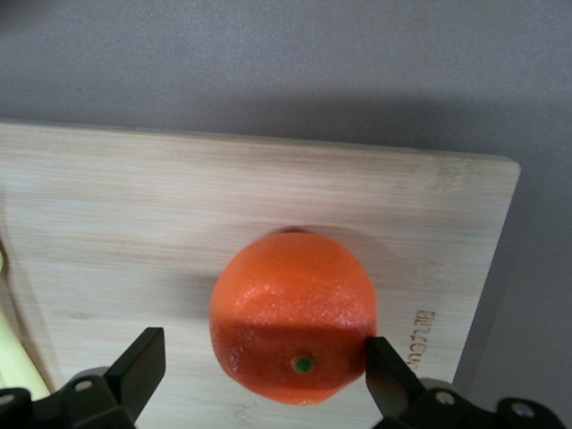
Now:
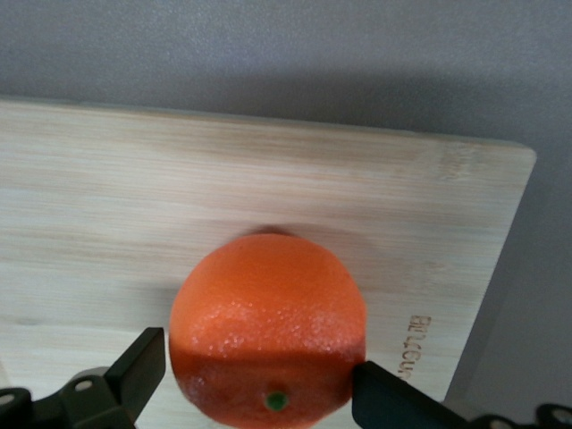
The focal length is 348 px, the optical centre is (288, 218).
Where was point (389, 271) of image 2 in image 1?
[396, 269]
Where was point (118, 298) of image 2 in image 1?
[159, 295]
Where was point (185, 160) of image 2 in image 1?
[221, 175]
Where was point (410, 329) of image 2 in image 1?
[416, 323]
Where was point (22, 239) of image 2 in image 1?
[81, 243]
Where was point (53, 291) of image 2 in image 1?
[103, 289]
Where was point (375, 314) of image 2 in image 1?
[385, 308]
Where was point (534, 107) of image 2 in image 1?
[518, 126]
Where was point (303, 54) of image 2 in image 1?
[319, 85]
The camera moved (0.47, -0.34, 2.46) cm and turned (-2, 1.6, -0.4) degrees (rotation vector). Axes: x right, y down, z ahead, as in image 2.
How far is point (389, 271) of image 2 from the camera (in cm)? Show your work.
Match in image 1: (396, 269)
Lens distortion: small
Corrected for the turn = (396, 269) rotated by (2, -1.6, 0.4) degrees = (385, 257)
Shift in y = 257 - 271 = -14 px
Pixels from centre = 257 - 218 = 39 px
Depth = (focal length * move down - pixels from centre * move ahead) / shift = (348 * (-0.34) - 39 * 2.46) / (-14) = (-118.32 - 95.94) / (-14) = -214.26 / (-14) = 15.3 cm
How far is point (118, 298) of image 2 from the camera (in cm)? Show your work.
Match in image 1: (159, 295)
Lens distortion: small
Corrected for the turn = (159, 295) rotated by (2, -1.6, 0.4) degrees = (148, 282)
Shift in x = 148 - 118 = 30 px
Pixels from centre = 148 - 288 = -140 px
Depth = (focal length * move right - pixels from centre * move ahead) / shift = (348 * 0.47 - (-140) * 2.46) / 30 = (163.56 - (-344.4)) / 30 = 507.96 / 30 = 16.9 cm
